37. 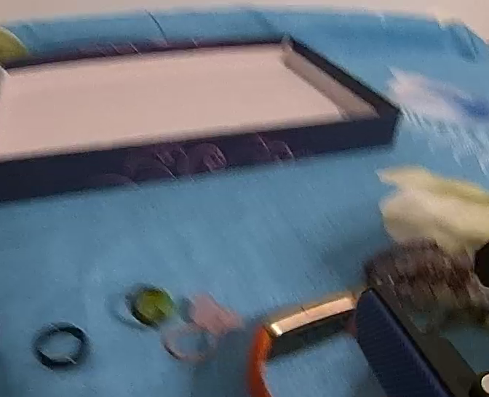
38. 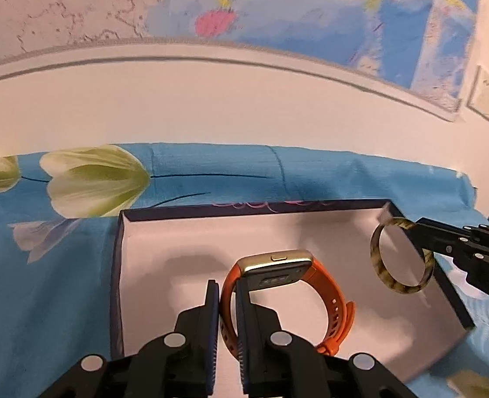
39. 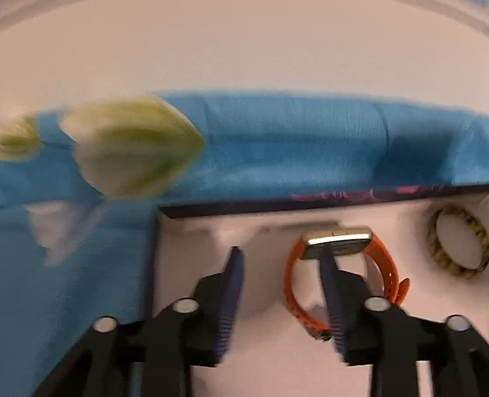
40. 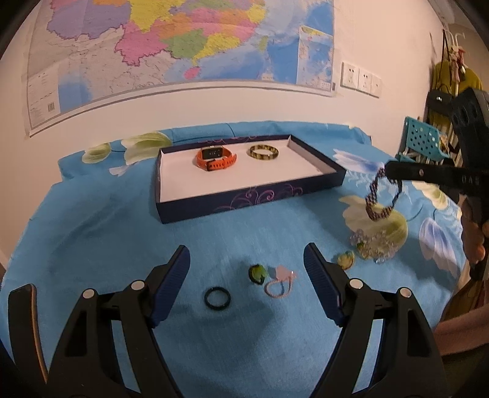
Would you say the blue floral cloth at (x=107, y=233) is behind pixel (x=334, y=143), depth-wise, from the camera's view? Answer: nope
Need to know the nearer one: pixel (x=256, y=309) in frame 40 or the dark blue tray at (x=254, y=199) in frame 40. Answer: pixel (x=256, y=309) in frame 40
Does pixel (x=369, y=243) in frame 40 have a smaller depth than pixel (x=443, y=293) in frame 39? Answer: nope
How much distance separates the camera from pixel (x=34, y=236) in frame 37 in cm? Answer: 21.6 cm
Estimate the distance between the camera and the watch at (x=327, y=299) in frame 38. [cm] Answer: 13.3 cm
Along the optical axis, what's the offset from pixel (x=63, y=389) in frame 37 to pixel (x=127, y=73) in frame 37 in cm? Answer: 24.5 cm
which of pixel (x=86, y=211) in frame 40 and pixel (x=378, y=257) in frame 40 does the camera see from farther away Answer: pixel (x=86, y=211) in frame 40
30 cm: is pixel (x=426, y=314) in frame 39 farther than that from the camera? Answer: nope
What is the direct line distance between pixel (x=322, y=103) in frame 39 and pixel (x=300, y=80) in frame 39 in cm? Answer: 2.4 cm
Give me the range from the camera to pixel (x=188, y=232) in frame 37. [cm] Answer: 23.6 cm
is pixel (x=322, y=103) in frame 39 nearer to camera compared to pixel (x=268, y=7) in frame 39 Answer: nope
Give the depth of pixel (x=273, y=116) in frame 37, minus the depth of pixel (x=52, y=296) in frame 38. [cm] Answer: 20.2 cm
